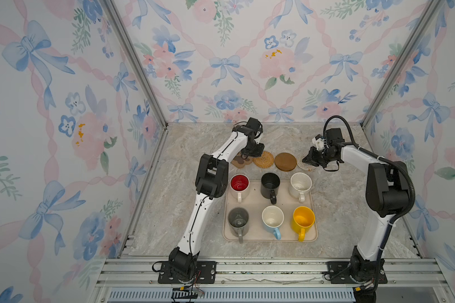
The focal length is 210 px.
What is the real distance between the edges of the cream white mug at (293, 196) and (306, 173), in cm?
11.6
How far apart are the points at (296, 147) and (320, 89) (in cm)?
33.0
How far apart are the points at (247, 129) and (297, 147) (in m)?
0.403
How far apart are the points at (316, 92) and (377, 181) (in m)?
0.678
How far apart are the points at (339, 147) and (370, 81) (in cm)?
52.7
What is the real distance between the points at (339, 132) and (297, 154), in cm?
30.2
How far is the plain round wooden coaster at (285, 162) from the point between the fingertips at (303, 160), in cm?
9.8
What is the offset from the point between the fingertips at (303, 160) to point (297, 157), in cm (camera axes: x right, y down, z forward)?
-1.3, -1.2, 7.8
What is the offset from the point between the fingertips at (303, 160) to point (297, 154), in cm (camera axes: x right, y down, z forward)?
-0.9, -2.7, 9.5
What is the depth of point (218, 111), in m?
1.200
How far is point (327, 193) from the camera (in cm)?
95.5
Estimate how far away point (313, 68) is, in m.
1.001
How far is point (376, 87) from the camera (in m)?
1.072
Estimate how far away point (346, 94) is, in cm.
111.9
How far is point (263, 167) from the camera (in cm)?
103.9
